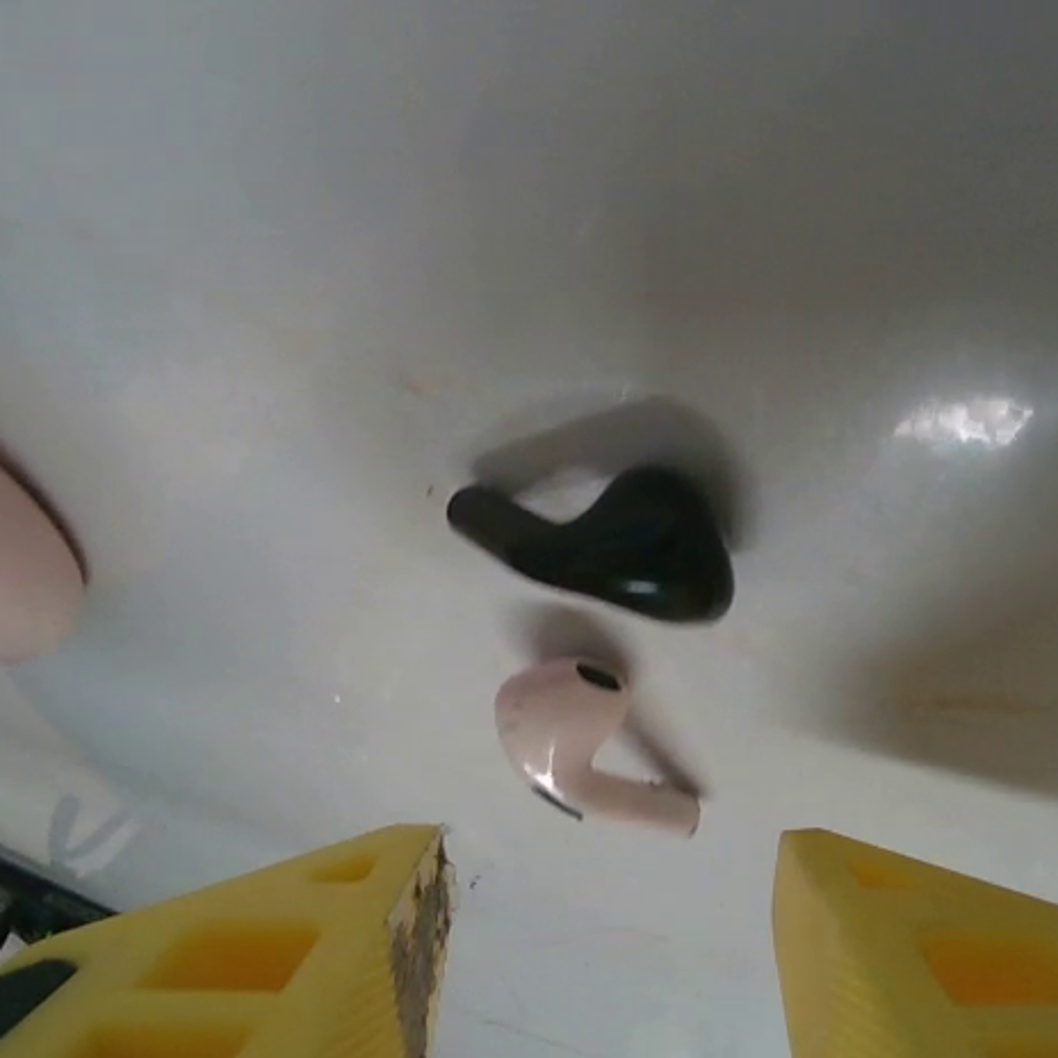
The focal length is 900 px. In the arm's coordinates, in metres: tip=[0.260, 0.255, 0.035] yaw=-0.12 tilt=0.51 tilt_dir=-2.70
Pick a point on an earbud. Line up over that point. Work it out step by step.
Earbud: at (646, 552)
Spot straight below the gripper: (691, 714)
Gap right in the picture ≈ -0.003 m
Gap up in the picture ≈ 0.034 m
Picture right, in the arm's axes = (cos(yaw), sin(yaw)) = (cos(-0.12), sin(-0.12)) = (0.993, -0.120)
Picture up, in the arm's axes = (-sin(yaw), cos(yaw)) = (0.120, 0.993)
Move = gap right · picture right + gap up · picture up = -0.003 · (0.993, -0.120) + 0.034 · (0.120, 0.993) = (0.001, 0.034) m
New position = tip + move = (0.260, 0.255) + (0.001, 0.034) = (0.261, 0.289) m
Distance to move = √(0.001² + 0.034²) = 0.034 m
Lined up already (within 0.02 m)? 0.034 ≥ 0.02, so no
